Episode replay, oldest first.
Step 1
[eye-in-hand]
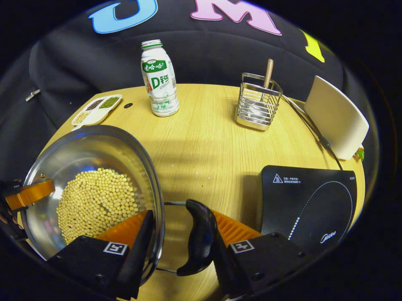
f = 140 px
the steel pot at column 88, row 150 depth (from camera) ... 15.9 cm
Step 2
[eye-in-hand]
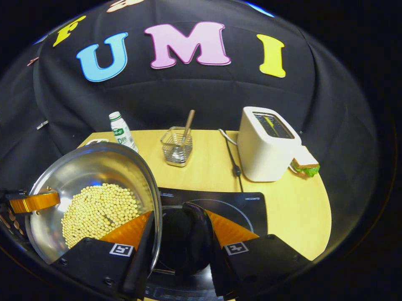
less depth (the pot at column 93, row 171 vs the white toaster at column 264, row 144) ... The pot
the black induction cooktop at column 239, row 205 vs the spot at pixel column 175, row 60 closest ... The black induction cooktop at column 239, row 205
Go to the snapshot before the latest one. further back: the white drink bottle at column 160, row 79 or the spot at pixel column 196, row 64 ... The spot at pixel column 196, row 64
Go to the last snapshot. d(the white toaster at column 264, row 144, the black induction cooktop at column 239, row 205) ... 16.3 cm
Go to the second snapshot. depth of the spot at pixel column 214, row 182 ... 38.1 cm
